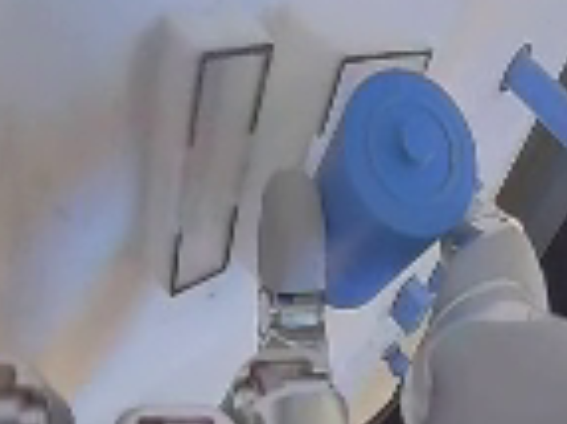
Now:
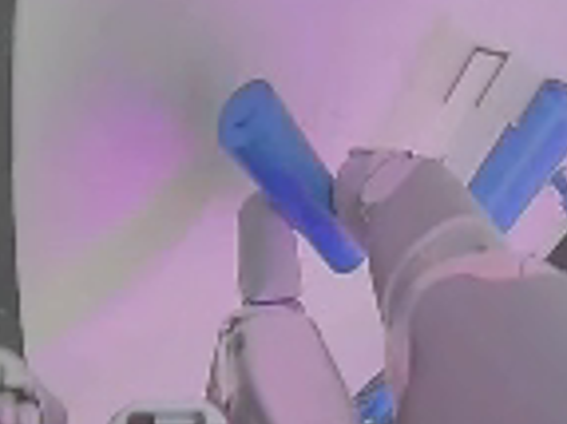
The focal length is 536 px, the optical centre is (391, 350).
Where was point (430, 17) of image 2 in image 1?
[130, 43]
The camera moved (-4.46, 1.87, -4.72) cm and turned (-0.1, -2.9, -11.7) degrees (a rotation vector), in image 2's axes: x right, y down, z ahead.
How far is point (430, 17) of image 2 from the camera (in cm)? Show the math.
Same point in image 1: (130, 43)
Lens distortion: too large to triangulate
Depth by eye ~ 13.6 cm
